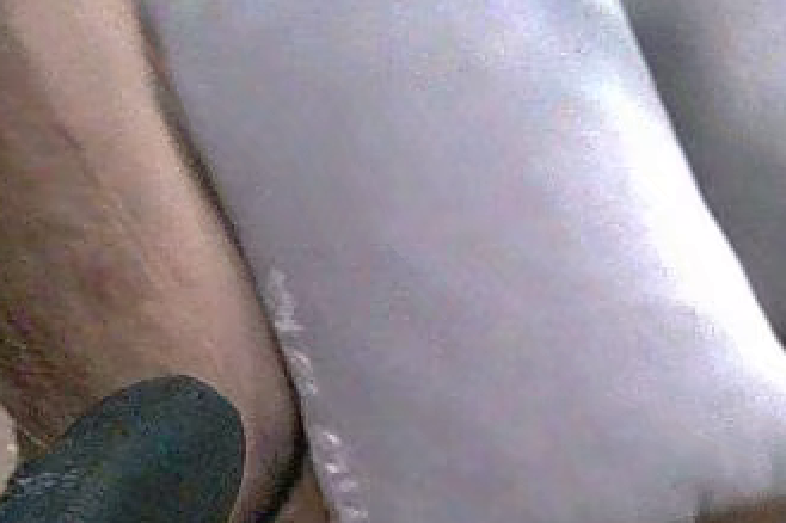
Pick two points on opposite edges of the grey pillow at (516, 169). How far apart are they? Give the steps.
Physical size ≈ 23.1 cm
Edge pixels: (251, 264), (663, 117)
Size in pixels = √((663 - 251)² + (264 - 117)²) = 437 px
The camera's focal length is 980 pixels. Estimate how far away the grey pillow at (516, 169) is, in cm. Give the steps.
Depth = focal length × physical size / size in pixels = 980 × 23.1 / 437 = 51.8 cm
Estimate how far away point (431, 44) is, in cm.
48.2
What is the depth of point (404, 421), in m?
0.503
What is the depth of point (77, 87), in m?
0.465
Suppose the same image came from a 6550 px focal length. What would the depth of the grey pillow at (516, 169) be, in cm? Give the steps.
Depth = focal length × physical size / size in pixels = 6550 × 23.1 / 437 = 346.2 cm
